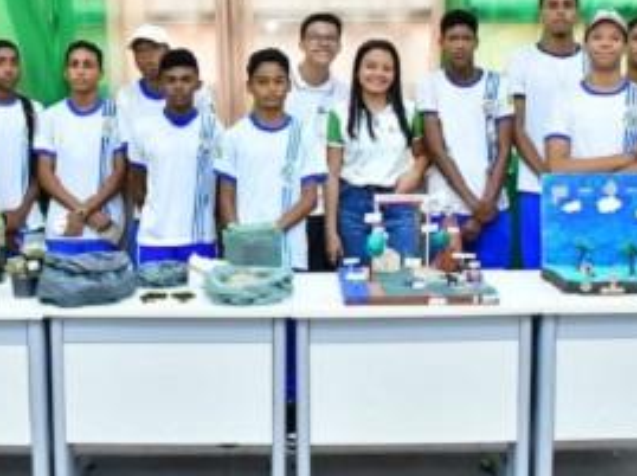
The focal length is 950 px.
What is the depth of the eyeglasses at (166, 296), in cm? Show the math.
Edges: (139, 295), (195, 295)
True size ≈ 17.6 cm
Size in the image = 195 - 139 = 56 px
Distance from the camera = focal length * true size / size in the image = 950 * 17.6 / 56 = 298.6 cm
